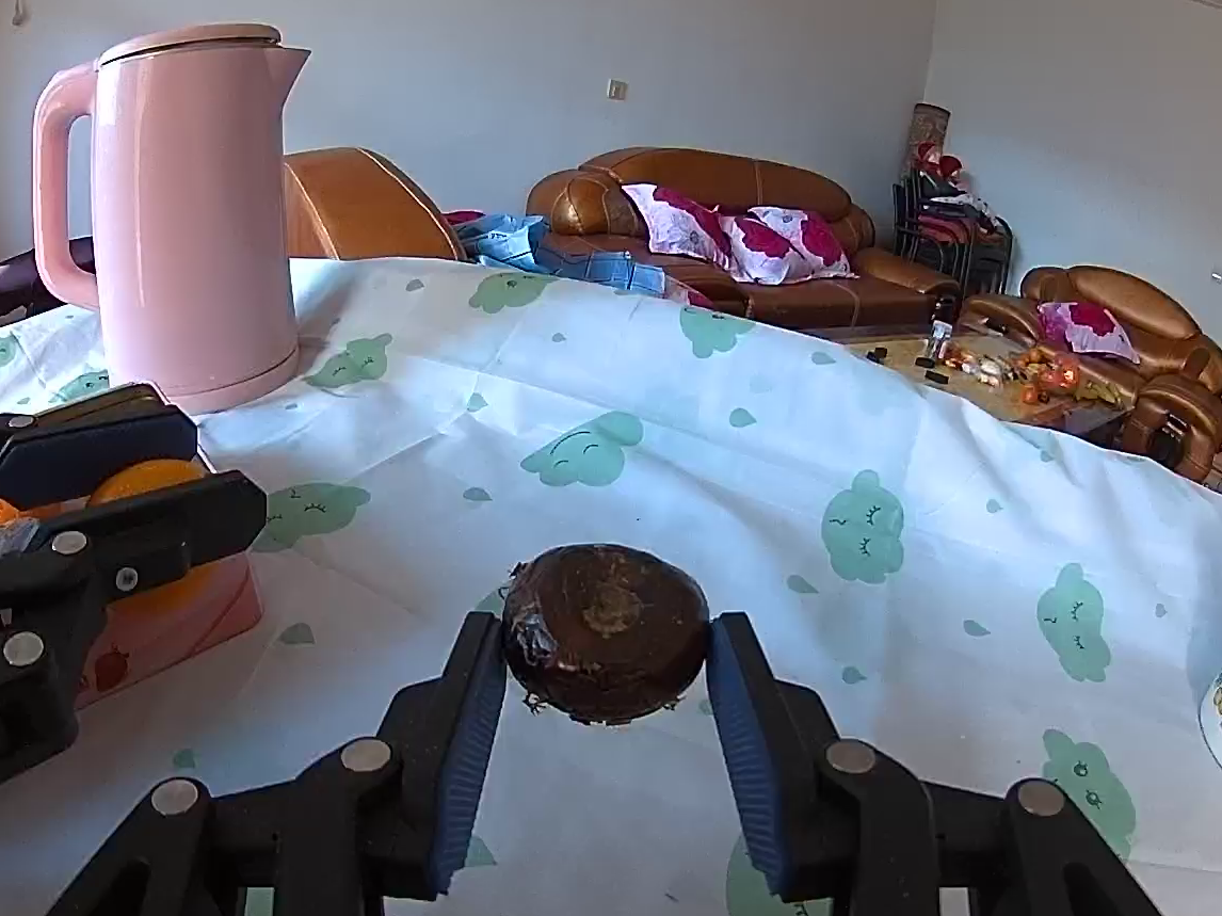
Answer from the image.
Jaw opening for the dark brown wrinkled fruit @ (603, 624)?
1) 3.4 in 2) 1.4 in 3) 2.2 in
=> 2) 1.4 in
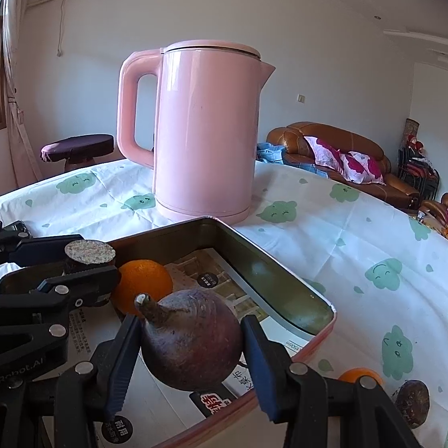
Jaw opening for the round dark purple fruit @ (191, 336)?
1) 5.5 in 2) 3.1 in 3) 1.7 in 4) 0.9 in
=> 3) 1.7 in
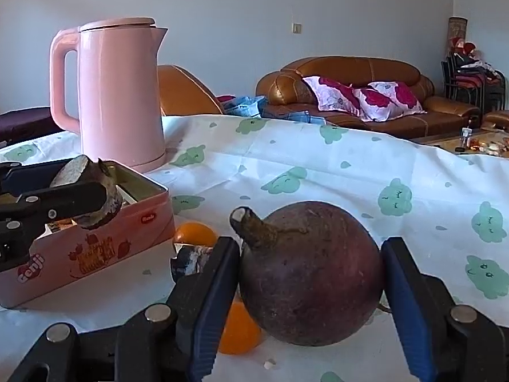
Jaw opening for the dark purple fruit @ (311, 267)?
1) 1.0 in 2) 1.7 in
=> 2) 1.7 in
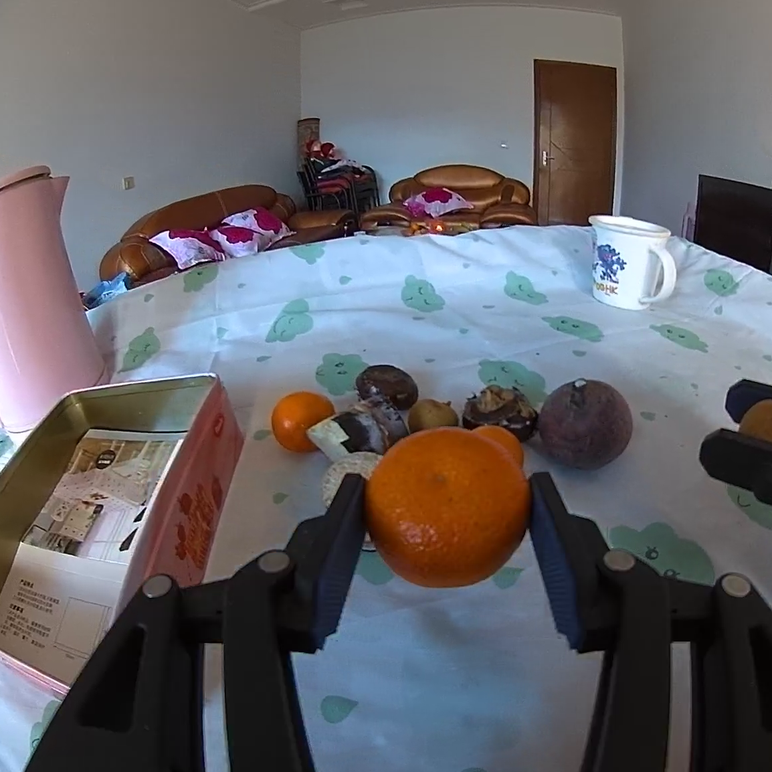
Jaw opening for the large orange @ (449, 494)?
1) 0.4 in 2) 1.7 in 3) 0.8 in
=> 2) 1.7 in
